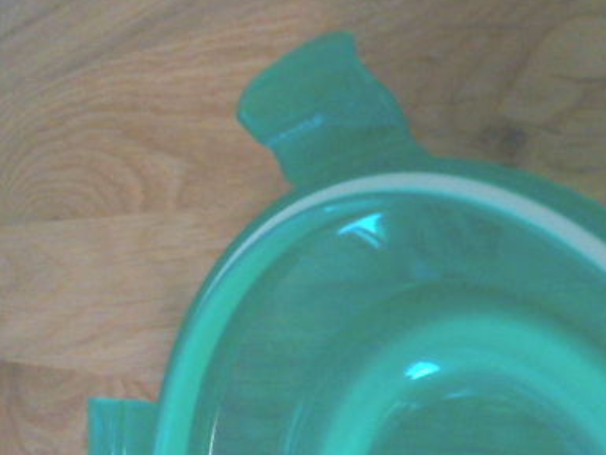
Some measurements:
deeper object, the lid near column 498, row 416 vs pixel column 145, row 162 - Pixel column 145, row 162
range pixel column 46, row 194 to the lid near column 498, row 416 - 21 cm
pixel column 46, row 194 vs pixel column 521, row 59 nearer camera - Pixel column 521, row 59
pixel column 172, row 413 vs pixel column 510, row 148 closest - Pixel column 510, row 148
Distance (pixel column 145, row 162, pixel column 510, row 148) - 14 cm
